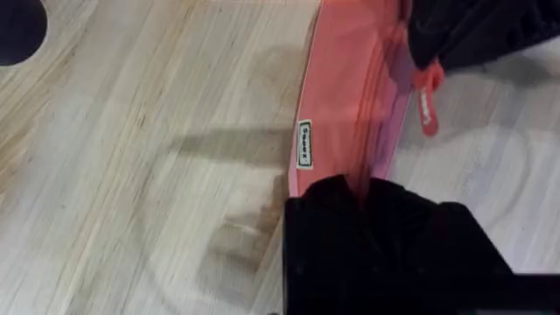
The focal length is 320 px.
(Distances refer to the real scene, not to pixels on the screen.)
Point [190, 279] from point [444, 147], distance? Reply in plain English. The segment joining point [190, 279] and point [444, 147] has a length of 0.252 metres.
Say the depth of point [442, 118]. Reply in plain English. From the viewpoint of this photo, point [442, 118] is 0.284 metres away.
What's the depth to point [171, 70]? Reply in plain English. The estimated depth of point [171, 70] from the camera is 0.283 metres.
